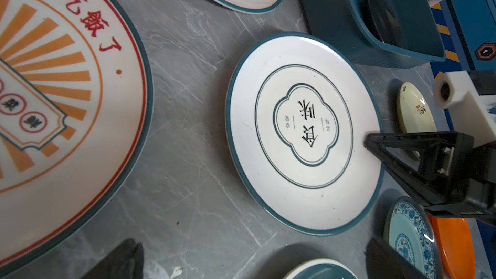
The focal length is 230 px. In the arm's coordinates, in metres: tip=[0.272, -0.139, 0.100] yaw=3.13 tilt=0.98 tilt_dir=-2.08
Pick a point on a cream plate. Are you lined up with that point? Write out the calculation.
Cream plate: pixel (301, 113)
Where the gripper would land if it went straight down: (177, 236)
Gap right in the picture ≈ 0.111 m
Gap up in the picture ≈ 0.103 m
Picture right, in the arm's axes = (cos(yaw), sin(yaw)) = (cos(3.13), sin(3.13)) = (-1.000, 0.012)
Picture up, in the arm's axes = (-sin(yaw), cos(yaw)) = (-0.012, -1.000)
Move = gap right × picture right + gap up × picture up = 0.111 × (-1.000, 0.012) + 0.103 × (-0.012, -1.000) = (-0.112, -0.102) m
New position = tip + move = (0.272, -0.139) + (-0.112, -0.102) = (0.160, -0.241) m
Distance to move = √((-0.112)² + (-0.102)²) = 0.151 m
Lined up (within 0.02 m)? 0.151 ≥ 0.02, so no
